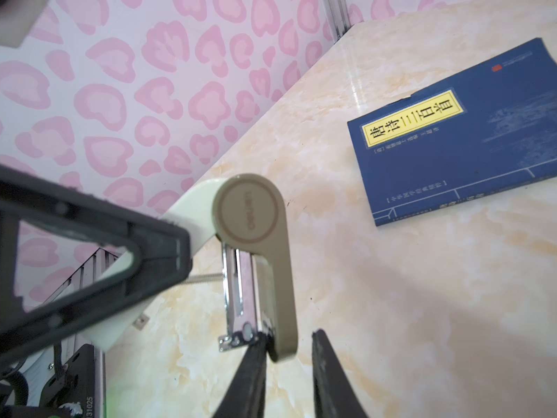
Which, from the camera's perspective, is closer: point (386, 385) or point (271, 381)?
point (386, 385)

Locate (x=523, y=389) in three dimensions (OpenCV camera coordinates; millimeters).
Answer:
(133, 91, 120)

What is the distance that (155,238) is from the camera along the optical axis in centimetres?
7.0

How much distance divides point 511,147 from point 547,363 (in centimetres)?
14.8

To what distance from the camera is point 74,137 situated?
0.415 meters

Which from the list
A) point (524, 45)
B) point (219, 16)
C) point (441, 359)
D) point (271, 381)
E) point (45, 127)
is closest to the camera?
point (441, 359)

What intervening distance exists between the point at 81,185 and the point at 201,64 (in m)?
0.310

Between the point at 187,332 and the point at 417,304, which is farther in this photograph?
the point at 187,332

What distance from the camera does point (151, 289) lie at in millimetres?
67

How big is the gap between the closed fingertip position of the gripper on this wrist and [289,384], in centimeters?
11.4

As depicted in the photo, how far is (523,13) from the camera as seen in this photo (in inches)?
11.15

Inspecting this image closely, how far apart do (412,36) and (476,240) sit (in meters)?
0.363

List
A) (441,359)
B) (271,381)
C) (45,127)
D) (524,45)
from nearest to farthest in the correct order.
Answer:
(441,359)
(271,381)
(524,45)
(45,127)

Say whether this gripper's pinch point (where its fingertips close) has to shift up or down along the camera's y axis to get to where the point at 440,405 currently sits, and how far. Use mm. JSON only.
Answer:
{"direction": "down", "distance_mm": 57}

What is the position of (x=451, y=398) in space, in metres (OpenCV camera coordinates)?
(0.101, 0.103, 0.132)

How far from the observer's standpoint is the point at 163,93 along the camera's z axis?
459mm

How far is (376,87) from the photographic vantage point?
0.345 m

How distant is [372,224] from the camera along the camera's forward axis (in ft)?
0.722

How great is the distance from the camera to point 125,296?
65 mm

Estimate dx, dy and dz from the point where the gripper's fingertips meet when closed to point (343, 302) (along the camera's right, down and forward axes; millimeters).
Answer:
(52, 23, 99)

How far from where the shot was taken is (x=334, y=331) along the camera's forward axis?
184mm

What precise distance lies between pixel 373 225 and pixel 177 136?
0.438 metres

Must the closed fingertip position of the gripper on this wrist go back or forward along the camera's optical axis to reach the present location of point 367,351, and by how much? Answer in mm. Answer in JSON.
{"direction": "forward", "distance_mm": 71}

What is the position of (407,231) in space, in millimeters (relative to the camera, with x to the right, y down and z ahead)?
(113, 18, 200)

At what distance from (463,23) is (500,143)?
0.847 ft

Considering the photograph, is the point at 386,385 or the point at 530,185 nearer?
the point at 386,385

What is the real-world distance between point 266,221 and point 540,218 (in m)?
0.204
